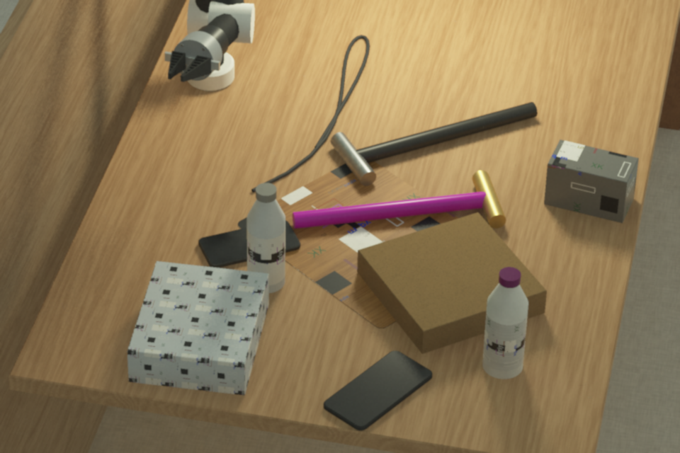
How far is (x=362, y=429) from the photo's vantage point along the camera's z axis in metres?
3.404

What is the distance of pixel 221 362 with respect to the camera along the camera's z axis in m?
3.423

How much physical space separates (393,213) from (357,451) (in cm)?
67.3

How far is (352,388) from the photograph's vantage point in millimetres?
3461

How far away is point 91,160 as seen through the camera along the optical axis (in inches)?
157.58

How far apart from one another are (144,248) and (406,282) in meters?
0.407

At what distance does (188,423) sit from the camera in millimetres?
4329

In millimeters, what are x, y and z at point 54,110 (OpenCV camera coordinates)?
(-430, -176, 3744)

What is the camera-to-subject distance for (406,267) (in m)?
3.609

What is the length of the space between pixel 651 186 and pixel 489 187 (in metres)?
1.153

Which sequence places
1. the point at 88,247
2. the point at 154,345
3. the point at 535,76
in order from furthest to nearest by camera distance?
1. the point at 535,76
2. the point at 88,247
3. the point at 154,345

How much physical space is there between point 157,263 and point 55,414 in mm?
536

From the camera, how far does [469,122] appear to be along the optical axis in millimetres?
3917

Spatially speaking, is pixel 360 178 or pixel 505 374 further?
pixel 360 178

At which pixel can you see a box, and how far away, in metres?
(443, 279), 3.589 metres

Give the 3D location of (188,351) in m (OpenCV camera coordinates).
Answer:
(-0.209, 0.173, 3.438)

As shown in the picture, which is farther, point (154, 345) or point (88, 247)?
point (88, 247)

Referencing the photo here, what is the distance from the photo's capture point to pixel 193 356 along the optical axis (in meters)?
3.430
